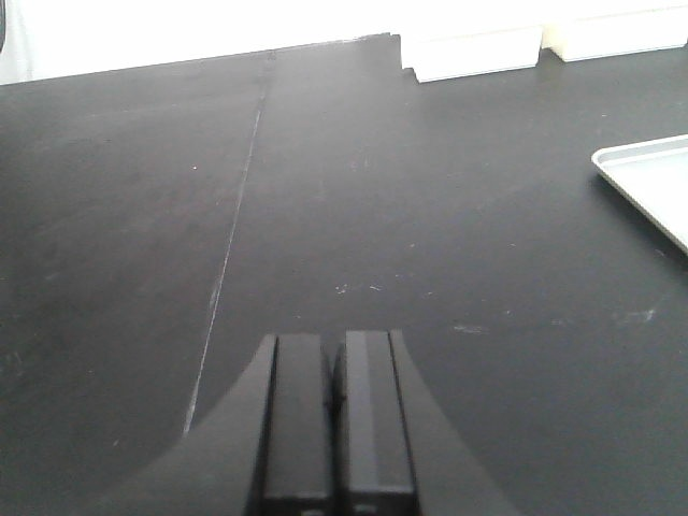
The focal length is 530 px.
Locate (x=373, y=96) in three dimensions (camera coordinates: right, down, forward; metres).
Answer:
(0.044, -0.153, 0.578)

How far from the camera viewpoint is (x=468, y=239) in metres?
0.357

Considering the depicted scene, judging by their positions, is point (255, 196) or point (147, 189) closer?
point (255, 196)

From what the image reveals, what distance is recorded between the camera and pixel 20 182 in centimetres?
52.0

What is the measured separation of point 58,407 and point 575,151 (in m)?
0.404

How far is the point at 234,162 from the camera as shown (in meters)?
0.495

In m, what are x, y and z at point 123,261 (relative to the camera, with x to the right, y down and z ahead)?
(-0.154, 0.019, 0.389)

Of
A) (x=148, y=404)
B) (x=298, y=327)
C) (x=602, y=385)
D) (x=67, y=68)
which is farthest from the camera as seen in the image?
(x=67, y=68)

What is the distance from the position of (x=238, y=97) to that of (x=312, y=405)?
585 millimetres

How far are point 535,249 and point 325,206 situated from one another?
0.158m

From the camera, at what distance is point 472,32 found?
53.4cm

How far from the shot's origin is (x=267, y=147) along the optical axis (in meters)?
0.511

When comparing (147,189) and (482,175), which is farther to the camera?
(147,189)

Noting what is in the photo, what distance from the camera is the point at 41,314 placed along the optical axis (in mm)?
352

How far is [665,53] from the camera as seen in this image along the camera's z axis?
564 mm

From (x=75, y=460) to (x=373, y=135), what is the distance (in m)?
0.355

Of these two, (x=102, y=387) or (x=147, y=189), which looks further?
(x=147, y=189)

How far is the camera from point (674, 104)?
468 millimetres

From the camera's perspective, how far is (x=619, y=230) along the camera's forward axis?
34.2 centimetres

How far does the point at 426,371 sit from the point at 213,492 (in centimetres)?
22.1

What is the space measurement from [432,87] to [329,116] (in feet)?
0.392

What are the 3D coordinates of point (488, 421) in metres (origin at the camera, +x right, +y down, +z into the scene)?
(0.072, 0.086, 0.247)

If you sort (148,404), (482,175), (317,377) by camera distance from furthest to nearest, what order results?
(482,175) → (148,404) → (317,377)
